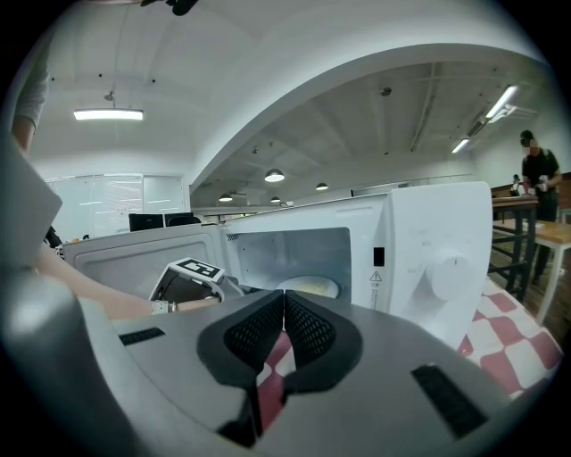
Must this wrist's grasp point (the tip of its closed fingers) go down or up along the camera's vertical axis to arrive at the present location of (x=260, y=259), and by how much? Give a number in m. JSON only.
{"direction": "down", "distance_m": 0.053}

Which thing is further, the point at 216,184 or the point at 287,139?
the point at 216,184

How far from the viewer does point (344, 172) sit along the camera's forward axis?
518.6 cm

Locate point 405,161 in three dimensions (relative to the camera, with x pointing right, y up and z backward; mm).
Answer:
(4483, 2483, -3762)

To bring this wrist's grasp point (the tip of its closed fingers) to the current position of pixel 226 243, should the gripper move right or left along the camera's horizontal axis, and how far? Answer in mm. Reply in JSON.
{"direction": "left", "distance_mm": 141}

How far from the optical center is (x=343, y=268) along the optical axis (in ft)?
1.325

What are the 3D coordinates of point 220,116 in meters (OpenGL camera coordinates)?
(-1.098, 1.869, -1.760)

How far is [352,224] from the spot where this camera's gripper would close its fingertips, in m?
0.109

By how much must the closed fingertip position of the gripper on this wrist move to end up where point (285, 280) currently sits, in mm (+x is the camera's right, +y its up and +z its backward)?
(7, -113, -293)

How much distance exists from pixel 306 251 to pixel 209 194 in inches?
233.64

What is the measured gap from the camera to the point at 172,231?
22.9 cm

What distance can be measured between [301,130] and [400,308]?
4096mm

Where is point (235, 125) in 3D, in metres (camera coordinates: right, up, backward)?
(-0.654, 1.334, -1.458)

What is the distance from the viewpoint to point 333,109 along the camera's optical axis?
243.2 cm

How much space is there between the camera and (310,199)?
643.6 centimetres

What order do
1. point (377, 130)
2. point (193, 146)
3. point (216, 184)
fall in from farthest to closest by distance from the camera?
point (216, 184)
point (377, 130)
point (193, 146)

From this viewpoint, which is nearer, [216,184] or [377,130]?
[377,130]

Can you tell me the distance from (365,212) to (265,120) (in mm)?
1658

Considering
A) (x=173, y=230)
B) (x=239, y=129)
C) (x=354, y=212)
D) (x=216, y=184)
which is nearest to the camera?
(x=354, y=212)

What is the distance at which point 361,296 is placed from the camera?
5.80 inches

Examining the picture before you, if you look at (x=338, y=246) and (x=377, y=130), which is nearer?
(x=338, y=246)

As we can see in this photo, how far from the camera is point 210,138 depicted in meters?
2.022

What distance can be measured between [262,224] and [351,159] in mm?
6109

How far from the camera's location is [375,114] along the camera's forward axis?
7.910ft

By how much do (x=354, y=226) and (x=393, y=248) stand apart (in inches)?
2.04

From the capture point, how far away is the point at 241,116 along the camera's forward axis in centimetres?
138.3

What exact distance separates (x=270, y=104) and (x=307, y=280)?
1537 mm
